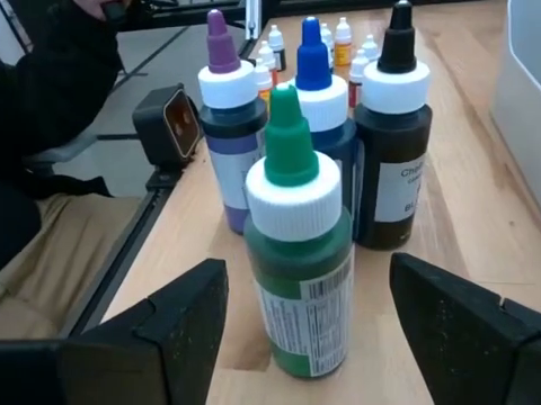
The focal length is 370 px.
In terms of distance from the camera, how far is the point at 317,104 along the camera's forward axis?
0.142m

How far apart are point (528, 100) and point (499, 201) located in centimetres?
6.3

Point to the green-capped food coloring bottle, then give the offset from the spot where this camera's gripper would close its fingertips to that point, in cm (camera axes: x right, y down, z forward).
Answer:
(299, 253), offset (-0.4, -0.4, -0.3)

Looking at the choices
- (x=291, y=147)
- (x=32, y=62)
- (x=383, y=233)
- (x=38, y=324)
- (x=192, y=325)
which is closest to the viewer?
(x=192, y=325)

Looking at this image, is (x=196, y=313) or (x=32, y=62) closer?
(x=196, y=313)

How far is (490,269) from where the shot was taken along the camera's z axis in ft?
0.600

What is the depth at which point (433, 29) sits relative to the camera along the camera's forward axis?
0.473m

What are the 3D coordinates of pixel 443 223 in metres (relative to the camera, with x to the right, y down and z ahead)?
(0.101, 0.012, 0.211)

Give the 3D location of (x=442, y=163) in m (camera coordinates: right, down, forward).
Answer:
(0.121, -0.027, 0.254)

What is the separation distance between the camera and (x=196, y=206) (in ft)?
0.825

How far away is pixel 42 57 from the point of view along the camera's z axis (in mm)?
510

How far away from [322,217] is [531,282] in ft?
0.457

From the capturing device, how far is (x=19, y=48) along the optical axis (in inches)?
85.89

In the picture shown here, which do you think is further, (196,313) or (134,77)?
(134,77)

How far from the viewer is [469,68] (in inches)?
14.54

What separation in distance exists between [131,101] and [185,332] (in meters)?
2.792

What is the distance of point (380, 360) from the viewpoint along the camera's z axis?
0.155 metres

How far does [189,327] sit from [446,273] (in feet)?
0.204
